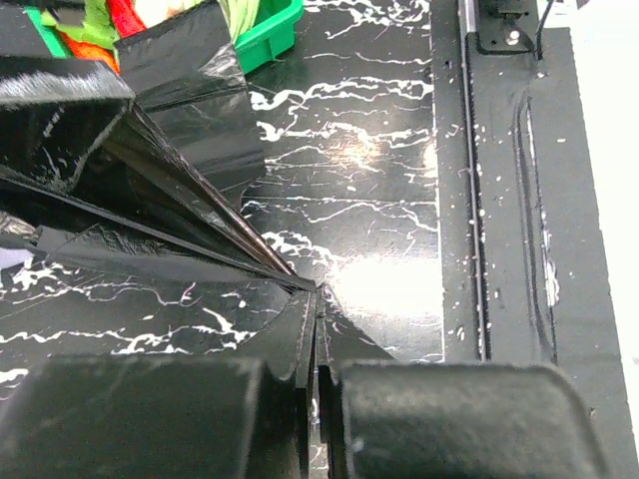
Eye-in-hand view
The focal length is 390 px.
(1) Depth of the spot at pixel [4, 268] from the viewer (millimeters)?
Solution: 406 millimeters.
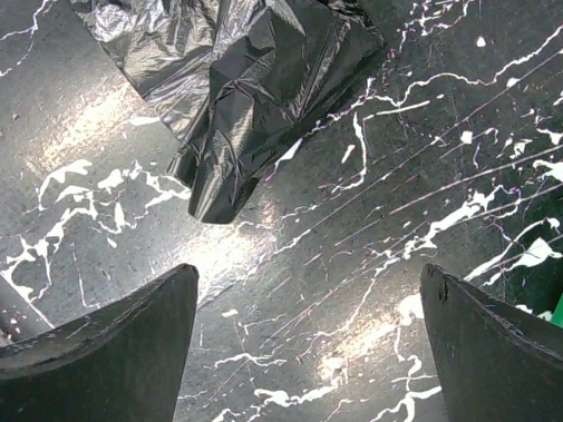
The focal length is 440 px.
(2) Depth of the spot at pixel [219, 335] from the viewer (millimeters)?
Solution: 261 millimeters.
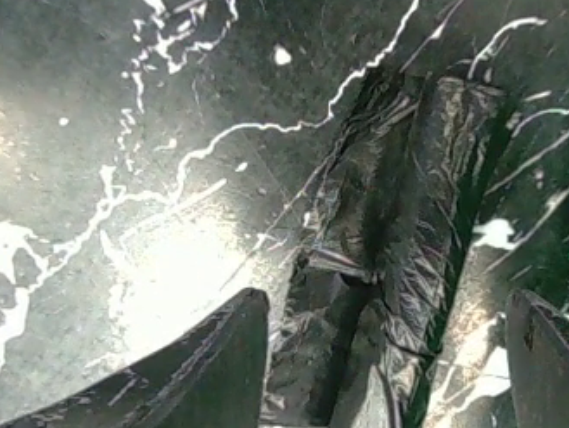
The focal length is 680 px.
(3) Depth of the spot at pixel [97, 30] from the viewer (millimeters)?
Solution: 194 millimeters.
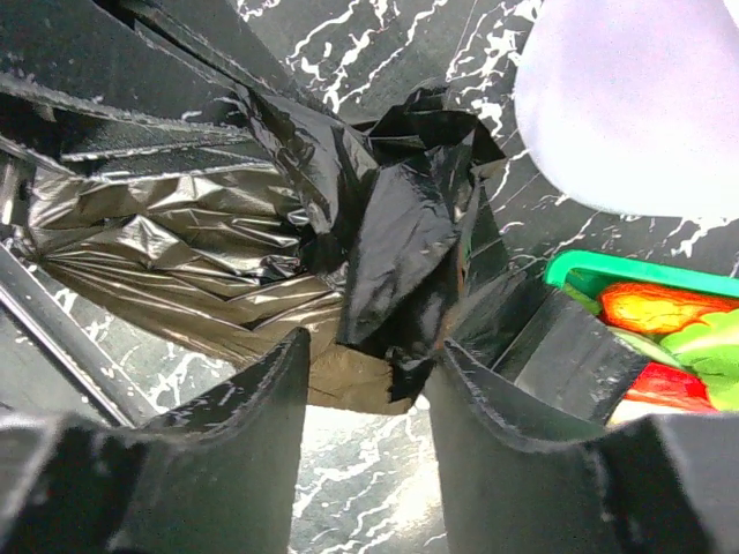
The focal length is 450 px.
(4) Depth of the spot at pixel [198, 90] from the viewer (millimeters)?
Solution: 94 millimeters.
